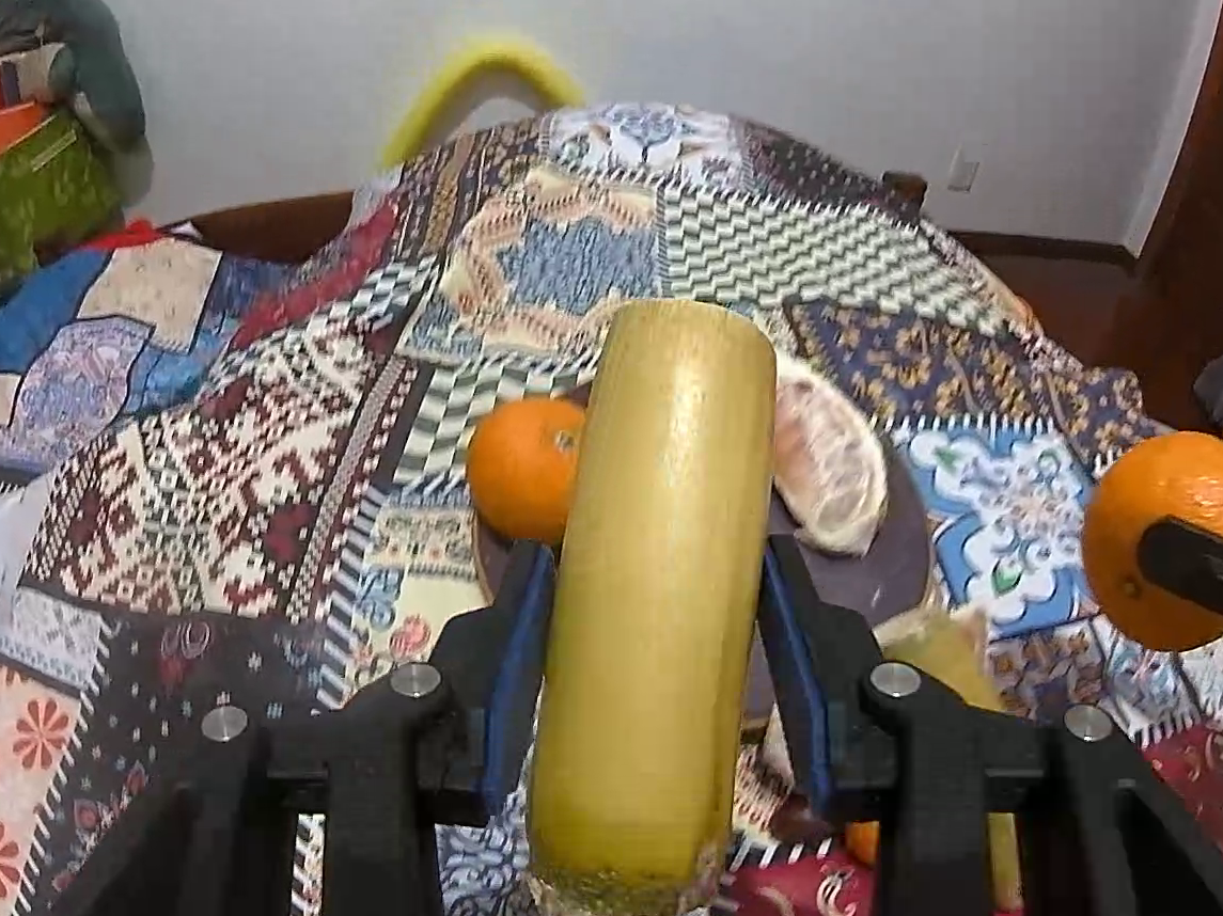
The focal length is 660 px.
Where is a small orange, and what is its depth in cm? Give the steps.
Pixel: (523, 455)
Edge pixels: (510, 539), (531, 398)
Span in pixels = sqrt((531 - 510)**2 + (539 - 398)**2) = 143 px
True span ~ 5.6 cm
Distance = focal length * true span / span in pixels = 660 * 5.6 / 143 = 25.8 cm
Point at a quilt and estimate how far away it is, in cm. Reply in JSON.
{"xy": [256, 532], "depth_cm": 24.0}
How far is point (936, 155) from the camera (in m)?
1.59
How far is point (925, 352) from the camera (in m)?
0.38
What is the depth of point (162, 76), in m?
1.04
